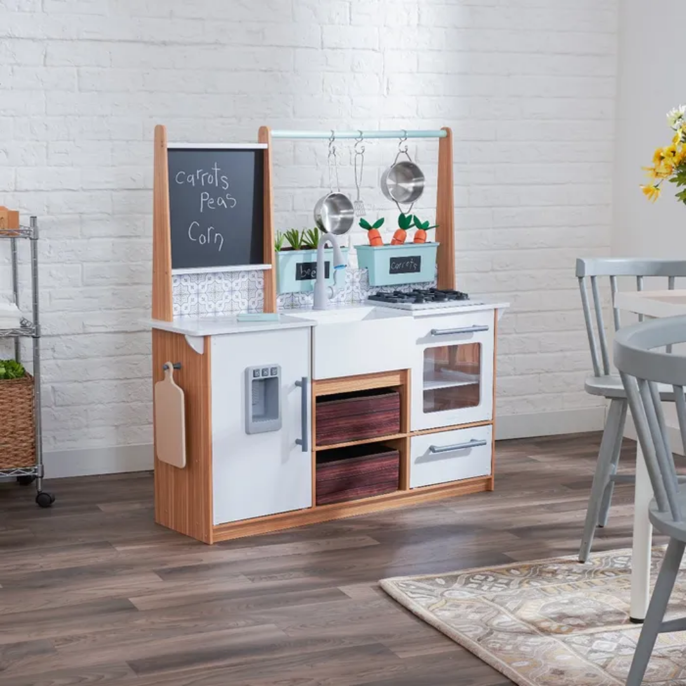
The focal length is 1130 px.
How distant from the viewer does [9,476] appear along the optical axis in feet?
12.8

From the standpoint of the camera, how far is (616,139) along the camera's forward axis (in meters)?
5.14

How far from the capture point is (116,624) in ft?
9.41

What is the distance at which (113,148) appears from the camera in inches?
167

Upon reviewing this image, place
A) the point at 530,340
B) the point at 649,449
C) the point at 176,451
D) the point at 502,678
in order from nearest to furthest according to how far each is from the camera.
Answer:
the point at 649,449 → the point at 502,678 → the point at 176,451 → the point at 530,340

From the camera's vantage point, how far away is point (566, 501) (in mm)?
4035

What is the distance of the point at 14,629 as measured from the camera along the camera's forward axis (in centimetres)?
282

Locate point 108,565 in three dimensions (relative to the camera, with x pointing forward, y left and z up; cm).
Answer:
(332, 69, -65)

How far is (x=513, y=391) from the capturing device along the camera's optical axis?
5.07 metres

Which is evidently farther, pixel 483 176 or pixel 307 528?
pixel 483 176

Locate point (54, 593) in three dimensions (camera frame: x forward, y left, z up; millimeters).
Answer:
(3092, 789, -686)

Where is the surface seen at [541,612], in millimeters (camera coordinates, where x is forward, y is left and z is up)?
(2963, -521, -707)

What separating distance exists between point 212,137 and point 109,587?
193 centimetres

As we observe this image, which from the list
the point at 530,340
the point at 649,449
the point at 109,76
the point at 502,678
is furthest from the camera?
the point at 530,340

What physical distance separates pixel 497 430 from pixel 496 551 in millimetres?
1553

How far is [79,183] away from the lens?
4.22 metres

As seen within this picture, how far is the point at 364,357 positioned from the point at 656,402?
191cm

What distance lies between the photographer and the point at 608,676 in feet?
8.43

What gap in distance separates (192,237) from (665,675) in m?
2.06

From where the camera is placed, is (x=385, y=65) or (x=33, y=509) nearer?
(x=33, y=509)

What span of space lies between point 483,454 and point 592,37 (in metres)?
2.06

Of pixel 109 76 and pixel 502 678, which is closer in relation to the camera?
pixel 502 678

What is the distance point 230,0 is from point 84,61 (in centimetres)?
62
